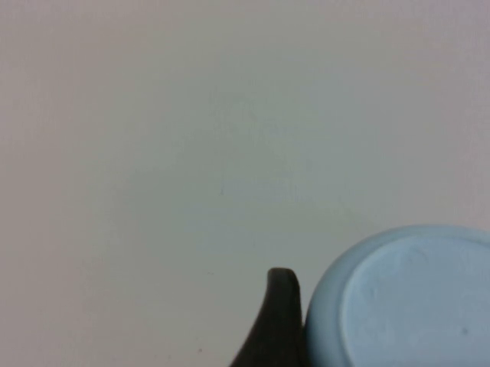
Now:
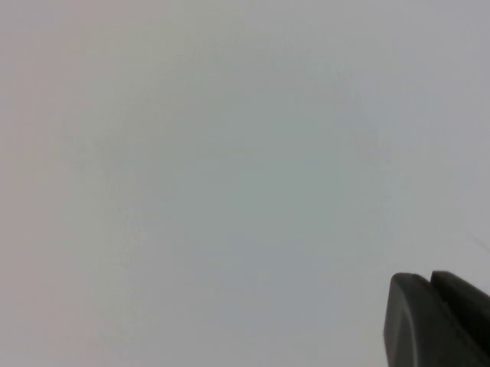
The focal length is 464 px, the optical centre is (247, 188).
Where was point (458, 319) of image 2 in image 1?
on the gripper
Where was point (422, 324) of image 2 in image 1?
on the gripper
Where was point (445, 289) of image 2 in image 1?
on the gripper
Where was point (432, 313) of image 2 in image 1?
on the gripper
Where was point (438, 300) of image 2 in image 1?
on the gripper
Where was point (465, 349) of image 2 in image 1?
on the gripper
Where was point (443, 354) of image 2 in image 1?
on the gripper
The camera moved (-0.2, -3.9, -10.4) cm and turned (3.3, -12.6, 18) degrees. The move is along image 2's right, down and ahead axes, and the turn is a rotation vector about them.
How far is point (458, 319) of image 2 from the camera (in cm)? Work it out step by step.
Match in image 1: it moves with the camera, so can't triangulate
Depth ~ 9.2 cm
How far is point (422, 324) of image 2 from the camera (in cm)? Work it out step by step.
Match in image 1: it moves with the camera, so can't triangulate
Depth ~ 8.9 cm
